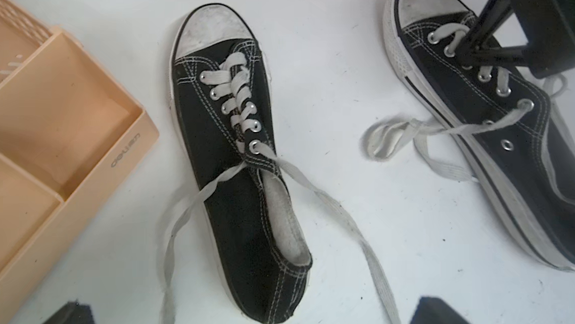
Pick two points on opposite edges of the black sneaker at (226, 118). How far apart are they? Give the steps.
Real size ~ 24.3 cm
Edges: (199, 7), (276, 323)
Size in pixels = sqrt((276 - 199)**2 + (323 - 7)**2) = 325 px
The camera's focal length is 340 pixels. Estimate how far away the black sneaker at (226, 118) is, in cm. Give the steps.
Depth = focal length * real size / size in pixels = 340 * 24.3 / 325 = 25.4 cm
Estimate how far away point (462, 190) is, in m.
0.274
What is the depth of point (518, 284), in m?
0.246
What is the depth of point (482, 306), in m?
0.241
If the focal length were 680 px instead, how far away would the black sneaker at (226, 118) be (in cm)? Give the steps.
Depth = focal length * real size / size in pixels = 680 * 24.3 / 325 = 50.8 cm
